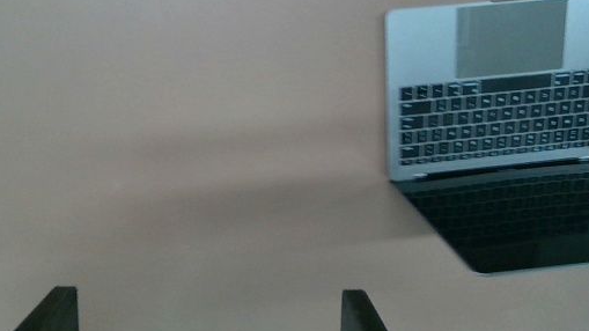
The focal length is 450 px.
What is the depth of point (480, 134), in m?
0.557
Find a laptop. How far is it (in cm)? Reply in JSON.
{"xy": [497, 82], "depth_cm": 54.3}
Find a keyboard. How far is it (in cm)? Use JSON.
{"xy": [494, 117], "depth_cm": 55.3}
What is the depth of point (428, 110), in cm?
54.6
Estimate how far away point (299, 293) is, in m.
0.598
